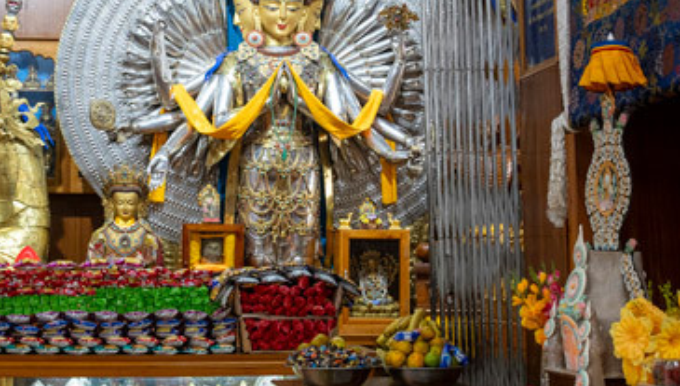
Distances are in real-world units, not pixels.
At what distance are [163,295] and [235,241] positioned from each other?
1244 mm

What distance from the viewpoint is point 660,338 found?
2470 millimetres

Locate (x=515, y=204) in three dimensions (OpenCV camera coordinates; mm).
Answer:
(680, 43, 4256)

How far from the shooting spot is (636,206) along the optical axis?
13.0ft

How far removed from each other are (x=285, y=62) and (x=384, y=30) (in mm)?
670

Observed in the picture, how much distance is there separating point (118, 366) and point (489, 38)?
1.95 metres

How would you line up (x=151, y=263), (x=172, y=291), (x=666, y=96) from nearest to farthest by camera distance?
(x=666, y=96) < (x=172, y=291) < (x=151, y=263)

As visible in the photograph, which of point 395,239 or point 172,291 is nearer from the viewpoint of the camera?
point 172,291

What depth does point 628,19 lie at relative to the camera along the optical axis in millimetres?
3272

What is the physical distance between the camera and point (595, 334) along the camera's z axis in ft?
8.64

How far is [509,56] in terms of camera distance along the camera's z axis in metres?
4.31

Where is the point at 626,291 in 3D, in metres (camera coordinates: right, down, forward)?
(0.71, 0.24, 2.74)

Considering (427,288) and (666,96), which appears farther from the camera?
(427,288)

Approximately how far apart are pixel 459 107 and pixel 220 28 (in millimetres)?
2104

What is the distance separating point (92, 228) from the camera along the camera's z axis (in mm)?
6210

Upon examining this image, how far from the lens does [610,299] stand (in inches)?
107

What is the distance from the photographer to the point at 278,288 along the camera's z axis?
4.16 m

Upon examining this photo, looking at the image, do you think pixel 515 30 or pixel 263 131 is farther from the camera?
pixel 263 131

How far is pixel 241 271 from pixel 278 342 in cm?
35

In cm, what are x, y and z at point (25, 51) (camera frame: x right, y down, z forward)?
(-187, -84, 616)

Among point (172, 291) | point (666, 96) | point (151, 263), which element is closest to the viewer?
point (666, 96)

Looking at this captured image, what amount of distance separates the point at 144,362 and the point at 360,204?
2.08m

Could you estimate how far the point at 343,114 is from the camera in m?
5.60
